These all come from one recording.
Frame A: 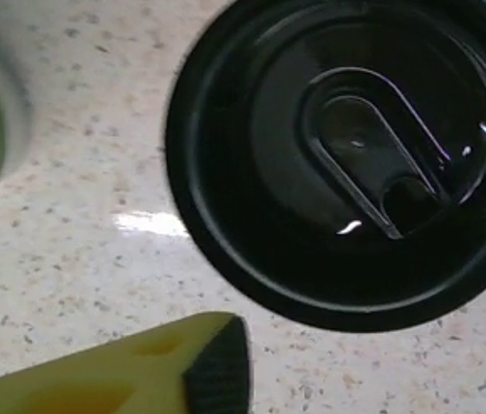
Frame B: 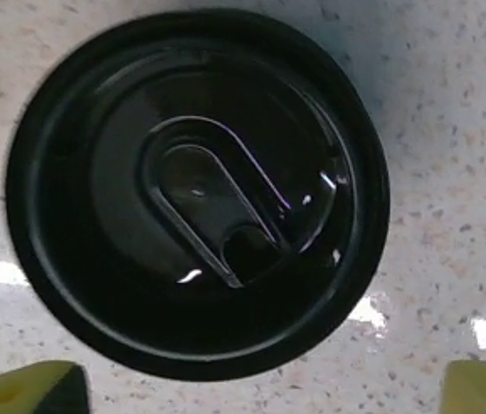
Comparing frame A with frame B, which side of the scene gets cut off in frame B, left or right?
left
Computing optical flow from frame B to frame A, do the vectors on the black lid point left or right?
right
